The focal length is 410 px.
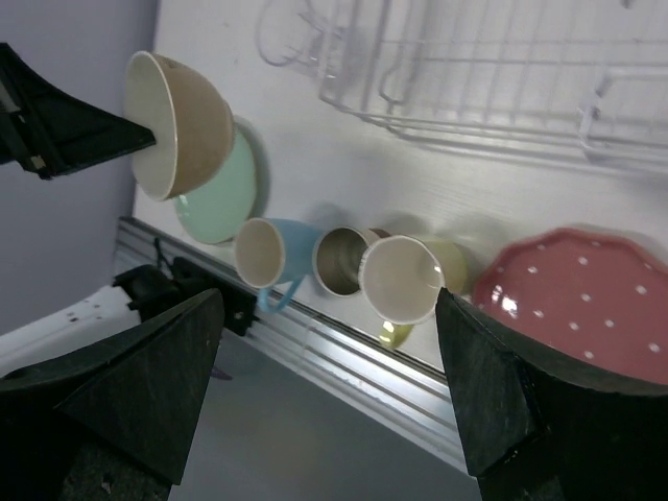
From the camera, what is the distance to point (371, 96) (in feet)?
1.655

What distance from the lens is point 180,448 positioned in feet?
0.366

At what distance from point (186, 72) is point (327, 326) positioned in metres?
0.360

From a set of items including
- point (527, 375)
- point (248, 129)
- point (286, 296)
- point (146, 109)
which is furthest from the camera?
point (248, 129)

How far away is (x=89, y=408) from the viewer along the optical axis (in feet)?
0.237

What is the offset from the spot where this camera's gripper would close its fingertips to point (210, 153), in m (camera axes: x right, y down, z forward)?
(-0.100, -0.094, 0.178)

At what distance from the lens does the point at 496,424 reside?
9.0cm

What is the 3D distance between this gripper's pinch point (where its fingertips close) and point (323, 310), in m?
0.422

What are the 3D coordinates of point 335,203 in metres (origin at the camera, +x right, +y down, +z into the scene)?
(-0.009, -0.059, 0.543)

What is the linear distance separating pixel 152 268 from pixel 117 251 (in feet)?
0.994

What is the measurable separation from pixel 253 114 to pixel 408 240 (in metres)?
0.365

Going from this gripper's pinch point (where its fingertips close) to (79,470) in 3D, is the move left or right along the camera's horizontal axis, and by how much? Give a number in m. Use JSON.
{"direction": "left", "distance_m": 0.041}

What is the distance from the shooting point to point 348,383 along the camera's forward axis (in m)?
0.546

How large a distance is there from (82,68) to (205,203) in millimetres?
317

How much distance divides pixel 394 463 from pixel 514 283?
0.912 feet

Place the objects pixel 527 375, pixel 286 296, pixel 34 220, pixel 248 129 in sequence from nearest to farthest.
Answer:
pixel 527 375 → pixel 286 296 → pixel 248 129 → pixel 34 220

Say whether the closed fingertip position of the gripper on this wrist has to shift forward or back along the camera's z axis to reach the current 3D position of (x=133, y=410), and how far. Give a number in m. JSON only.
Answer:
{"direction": "back", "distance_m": 0.062}

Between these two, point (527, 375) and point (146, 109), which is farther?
point (146, 109)

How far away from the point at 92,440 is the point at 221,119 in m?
0.297

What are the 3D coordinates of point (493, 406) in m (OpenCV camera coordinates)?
(0.034, 0.036, 0.092)

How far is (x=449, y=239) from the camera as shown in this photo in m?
0.462

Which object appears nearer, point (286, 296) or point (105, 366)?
point (105, 366)

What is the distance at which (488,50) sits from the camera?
42.6 centimetres

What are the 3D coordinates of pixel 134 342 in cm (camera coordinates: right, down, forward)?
(-4.8, 2.2, 9.4)

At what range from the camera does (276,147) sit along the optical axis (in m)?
0.592

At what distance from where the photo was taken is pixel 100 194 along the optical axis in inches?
30.55

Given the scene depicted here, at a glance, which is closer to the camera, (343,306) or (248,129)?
(343,306)
